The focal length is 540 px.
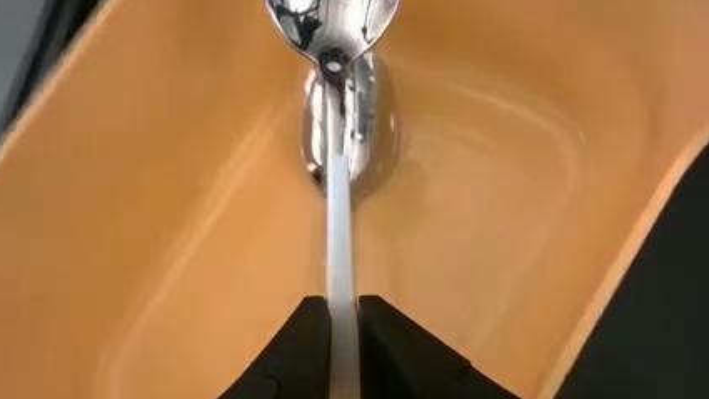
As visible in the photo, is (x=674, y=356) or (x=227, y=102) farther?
(x=227, y=102)

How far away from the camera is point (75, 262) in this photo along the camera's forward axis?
158 mm

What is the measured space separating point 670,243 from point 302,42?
123mm

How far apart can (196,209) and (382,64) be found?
8.4 centimetres

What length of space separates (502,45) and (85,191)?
13.3cm

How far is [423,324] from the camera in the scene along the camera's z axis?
0.17 m

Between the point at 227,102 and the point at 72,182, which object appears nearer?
the point at 72,182

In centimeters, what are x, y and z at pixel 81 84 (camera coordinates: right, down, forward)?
(-7.3, -3.1, 13.8)

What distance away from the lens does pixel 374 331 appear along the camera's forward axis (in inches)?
3.43

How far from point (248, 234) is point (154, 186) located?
1.45 inches

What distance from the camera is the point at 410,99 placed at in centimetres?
19.3

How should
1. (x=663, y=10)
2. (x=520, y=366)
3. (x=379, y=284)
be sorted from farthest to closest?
1. (x=379, y=284)
2. (x=520, y=366)
3. (x=663, y=10)

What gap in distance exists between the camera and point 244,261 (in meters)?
0.18

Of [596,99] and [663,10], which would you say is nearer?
[663,10]

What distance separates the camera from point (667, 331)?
0.16 m

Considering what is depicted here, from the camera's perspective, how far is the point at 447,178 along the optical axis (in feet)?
0.60

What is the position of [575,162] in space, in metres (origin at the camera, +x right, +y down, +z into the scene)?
(0.068, -0.011, 0.176)

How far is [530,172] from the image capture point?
179 mm

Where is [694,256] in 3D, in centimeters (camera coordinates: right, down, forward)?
(9.6, 1.6, 16.4)

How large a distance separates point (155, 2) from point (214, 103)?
0.04 m

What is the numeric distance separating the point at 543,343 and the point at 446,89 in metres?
0.09

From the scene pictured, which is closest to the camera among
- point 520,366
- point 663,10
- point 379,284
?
point 663,10

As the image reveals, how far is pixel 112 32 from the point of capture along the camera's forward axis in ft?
0.46
